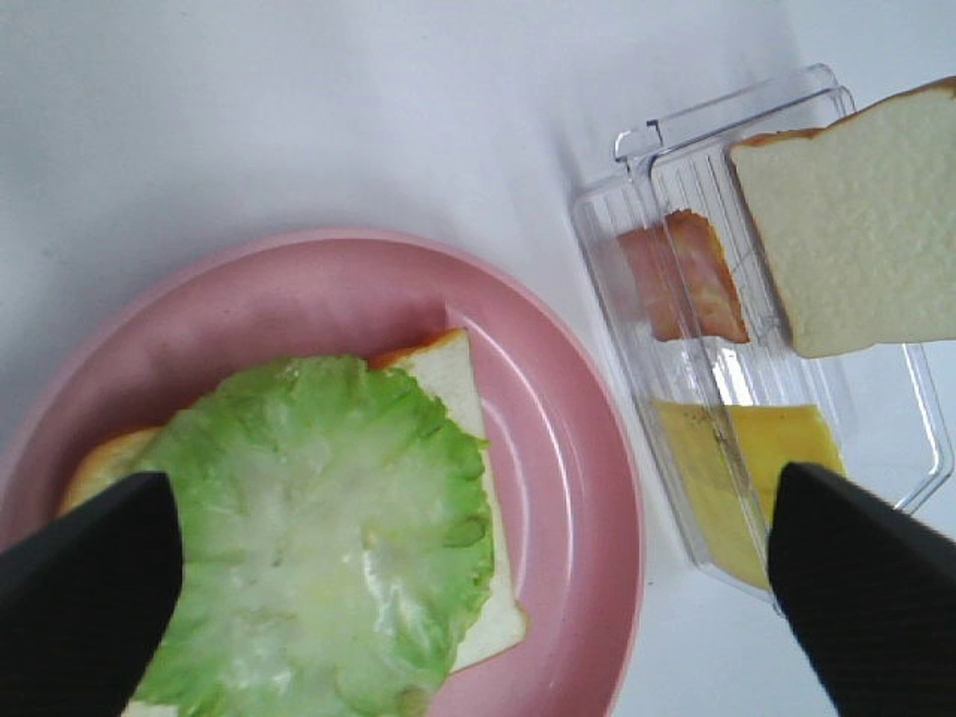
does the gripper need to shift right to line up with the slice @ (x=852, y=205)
yes
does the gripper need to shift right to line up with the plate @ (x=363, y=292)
no
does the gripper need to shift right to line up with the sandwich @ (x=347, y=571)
no
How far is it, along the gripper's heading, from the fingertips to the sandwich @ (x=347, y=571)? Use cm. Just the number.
7.5
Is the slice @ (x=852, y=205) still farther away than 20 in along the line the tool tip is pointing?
no
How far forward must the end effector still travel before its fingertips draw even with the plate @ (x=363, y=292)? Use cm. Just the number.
12.7
